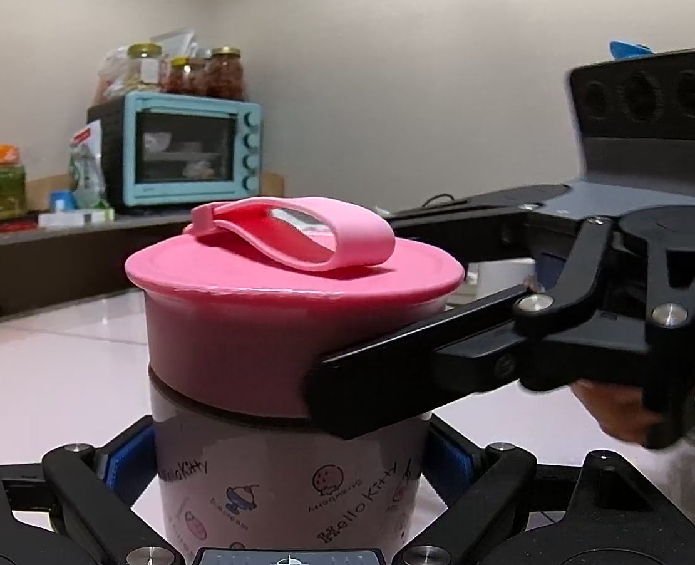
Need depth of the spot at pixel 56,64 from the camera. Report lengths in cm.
101.5 centimeters
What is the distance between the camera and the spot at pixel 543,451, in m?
0.277 meters
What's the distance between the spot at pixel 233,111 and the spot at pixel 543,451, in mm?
1173 millimeters
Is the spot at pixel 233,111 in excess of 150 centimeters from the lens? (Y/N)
N
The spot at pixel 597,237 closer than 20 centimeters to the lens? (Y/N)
Y
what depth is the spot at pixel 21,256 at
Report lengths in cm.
95.2 centimeters
